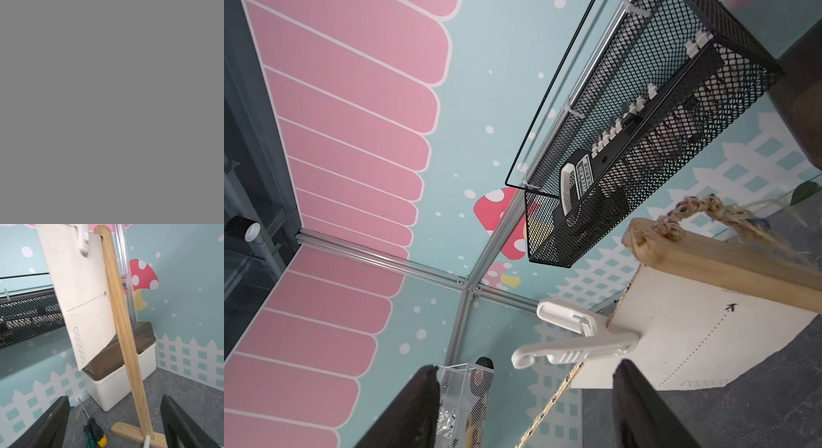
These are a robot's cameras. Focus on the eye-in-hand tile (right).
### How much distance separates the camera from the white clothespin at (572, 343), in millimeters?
142 mm

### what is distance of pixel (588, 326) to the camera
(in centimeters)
16.4 cm

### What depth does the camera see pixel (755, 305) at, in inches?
6.8 in

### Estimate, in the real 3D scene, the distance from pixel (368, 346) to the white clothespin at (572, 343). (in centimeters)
84.3 cm

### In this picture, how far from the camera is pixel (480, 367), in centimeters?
76.1 cm

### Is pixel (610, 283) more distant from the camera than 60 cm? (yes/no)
yes

